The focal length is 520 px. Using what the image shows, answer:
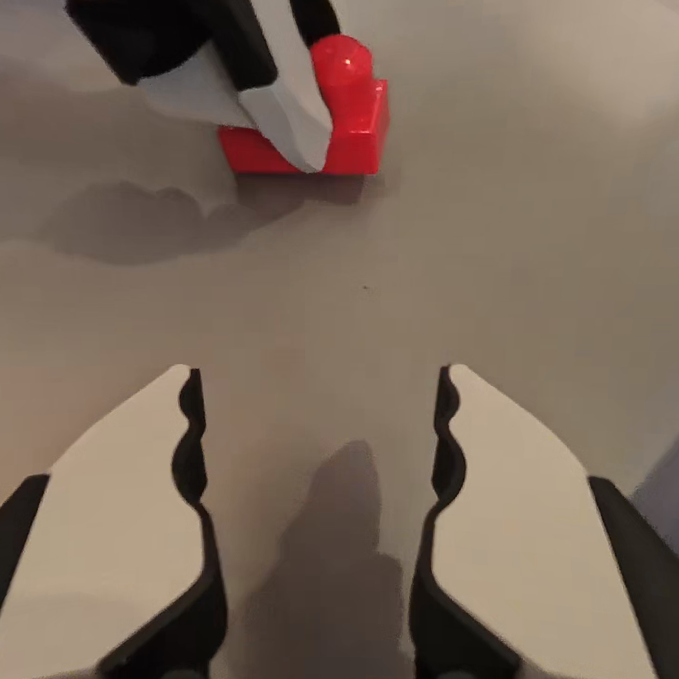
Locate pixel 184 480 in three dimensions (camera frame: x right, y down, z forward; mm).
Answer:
(-28, 26, 91)

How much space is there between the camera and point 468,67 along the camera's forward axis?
0.893ft

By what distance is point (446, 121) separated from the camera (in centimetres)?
25.6

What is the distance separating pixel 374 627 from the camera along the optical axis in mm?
154

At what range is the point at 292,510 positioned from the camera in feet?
0.558

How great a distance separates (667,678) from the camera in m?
0.057

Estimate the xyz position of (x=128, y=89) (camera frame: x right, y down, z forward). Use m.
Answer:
(-0.098, -0.112, 0.256)

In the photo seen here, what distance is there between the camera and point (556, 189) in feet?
0.787

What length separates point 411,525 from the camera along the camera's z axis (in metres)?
0.169

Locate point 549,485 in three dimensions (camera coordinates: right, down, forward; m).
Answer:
(0.036, 0.025, 0.087)

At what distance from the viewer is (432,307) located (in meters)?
0.210

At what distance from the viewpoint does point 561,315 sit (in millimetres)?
210

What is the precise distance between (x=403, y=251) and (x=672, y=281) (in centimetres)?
10.9
